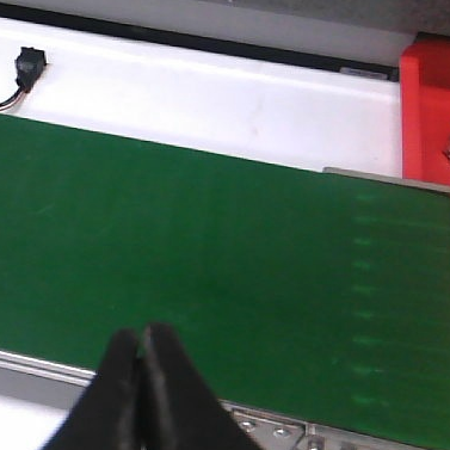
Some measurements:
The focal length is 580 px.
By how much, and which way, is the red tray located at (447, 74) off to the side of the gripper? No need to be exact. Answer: 25 cm to the right
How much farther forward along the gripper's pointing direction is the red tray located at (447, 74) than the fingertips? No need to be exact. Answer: 38 cm
